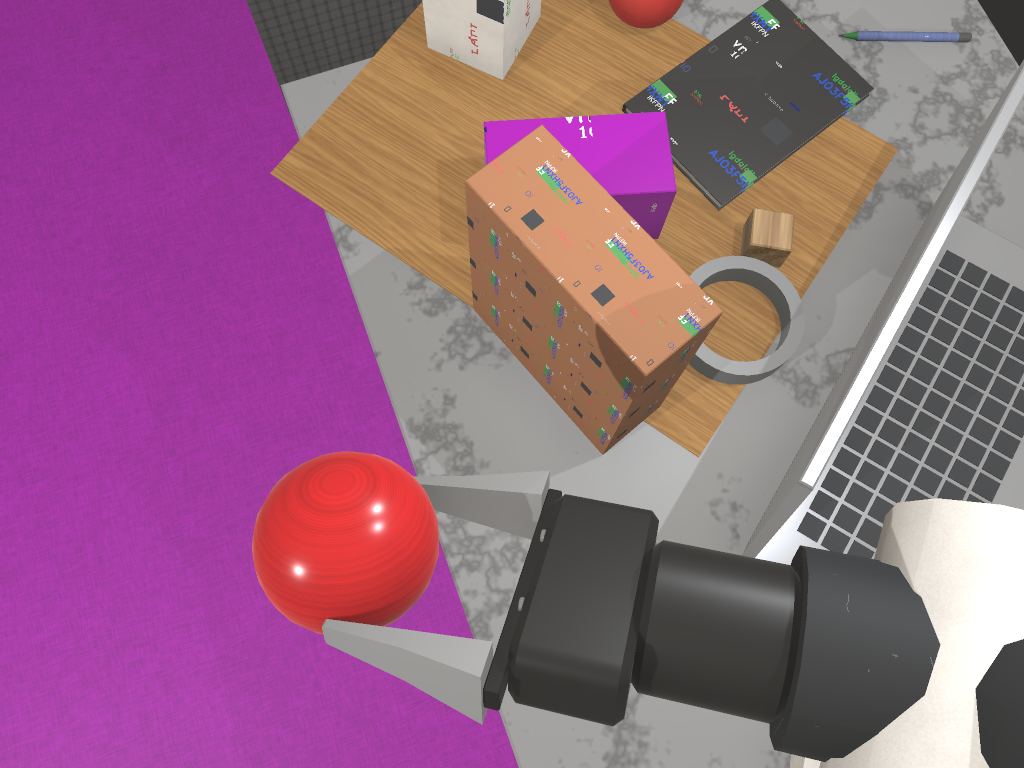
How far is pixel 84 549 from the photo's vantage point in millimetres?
1260

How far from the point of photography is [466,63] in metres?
0.752

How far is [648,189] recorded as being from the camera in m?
0.635

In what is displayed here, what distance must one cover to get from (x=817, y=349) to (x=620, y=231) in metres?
0.270

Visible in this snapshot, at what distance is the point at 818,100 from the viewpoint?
73.8cm

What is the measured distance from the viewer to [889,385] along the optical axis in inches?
26.15

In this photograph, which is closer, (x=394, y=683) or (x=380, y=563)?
(x=380, y=563)

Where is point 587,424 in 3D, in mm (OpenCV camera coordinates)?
(54, 29, 633)

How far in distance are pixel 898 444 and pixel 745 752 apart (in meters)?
0.248

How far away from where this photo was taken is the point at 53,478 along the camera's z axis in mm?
1288

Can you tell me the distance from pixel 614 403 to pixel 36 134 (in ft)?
4.315

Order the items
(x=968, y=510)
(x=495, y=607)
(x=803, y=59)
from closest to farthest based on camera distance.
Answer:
(x=968, y=510)
(x=495, y=607)
(x=803, y=59)

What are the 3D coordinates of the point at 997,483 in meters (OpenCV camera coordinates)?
(0.356, 0.073, 0.644)

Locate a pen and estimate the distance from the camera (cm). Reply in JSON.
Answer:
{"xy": [909, 36], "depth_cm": 76.3}

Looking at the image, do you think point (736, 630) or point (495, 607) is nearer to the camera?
point (736, 630)

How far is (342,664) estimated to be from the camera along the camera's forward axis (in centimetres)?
122.0

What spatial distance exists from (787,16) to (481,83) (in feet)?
0.895

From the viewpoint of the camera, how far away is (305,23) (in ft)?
3.769
